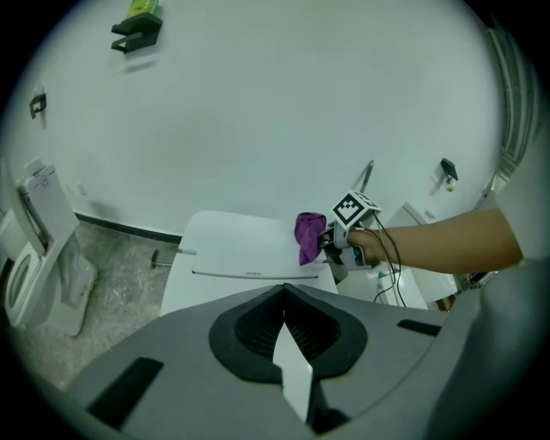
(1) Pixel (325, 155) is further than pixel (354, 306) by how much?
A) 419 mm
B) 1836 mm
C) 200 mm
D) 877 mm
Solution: A
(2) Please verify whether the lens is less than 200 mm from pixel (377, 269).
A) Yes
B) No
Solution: B
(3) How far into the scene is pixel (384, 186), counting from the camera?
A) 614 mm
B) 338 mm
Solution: A
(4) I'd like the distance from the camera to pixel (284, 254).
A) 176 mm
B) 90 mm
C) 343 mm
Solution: C
